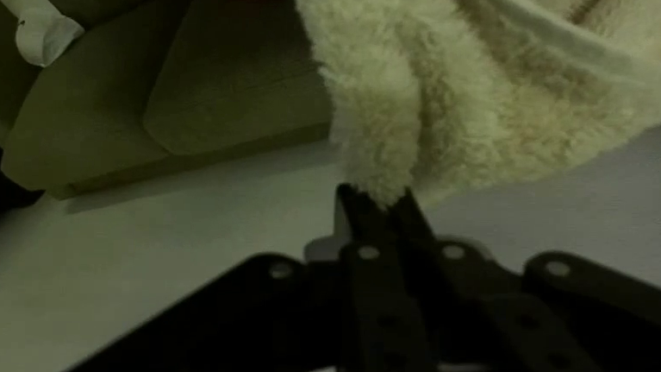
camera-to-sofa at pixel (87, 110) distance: 1.291 metres
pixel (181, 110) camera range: 1.086 metres
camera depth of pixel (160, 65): 1.217 metres
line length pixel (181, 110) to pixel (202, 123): 0.044 metres
